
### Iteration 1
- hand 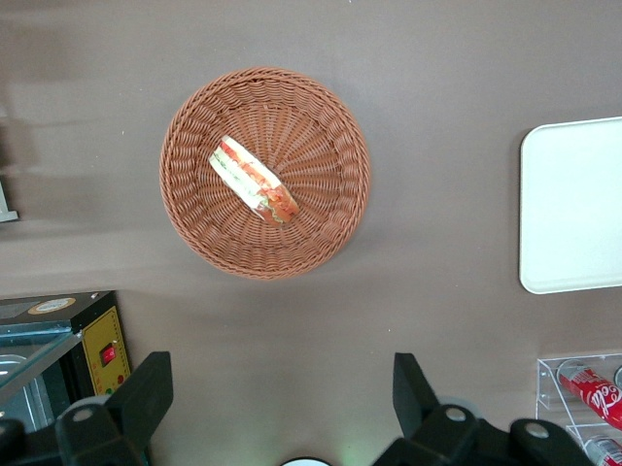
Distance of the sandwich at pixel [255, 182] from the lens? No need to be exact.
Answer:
0.46 meters
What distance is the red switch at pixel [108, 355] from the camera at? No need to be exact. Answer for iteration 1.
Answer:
0.58 meters

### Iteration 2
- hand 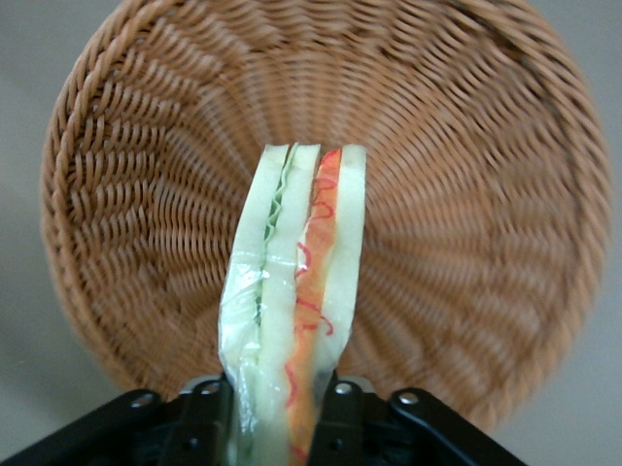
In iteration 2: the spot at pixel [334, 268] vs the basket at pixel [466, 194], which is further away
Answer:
The basket at pixel [466, 194]
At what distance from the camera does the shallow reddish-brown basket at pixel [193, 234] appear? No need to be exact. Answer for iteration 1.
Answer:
0.55 meters
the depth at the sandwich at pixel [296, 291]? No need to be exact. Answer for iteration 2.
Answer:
0.13 meters
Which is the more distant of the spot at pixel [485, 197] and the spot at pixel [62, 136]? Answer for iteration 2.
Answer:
The spot at pixel [485, 197]
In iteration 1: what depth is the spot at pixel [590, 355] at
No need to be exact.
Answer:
0.64 meters
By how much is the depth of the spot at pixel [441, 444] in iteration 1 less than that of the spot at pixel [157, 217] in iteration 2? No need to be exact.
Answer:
0.15 meters
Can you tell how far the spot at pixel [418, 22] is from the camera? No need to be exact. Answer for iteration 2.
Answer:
0.19 meters
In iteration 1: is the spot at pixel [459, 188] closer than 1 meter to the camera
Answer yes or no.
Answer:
Yes
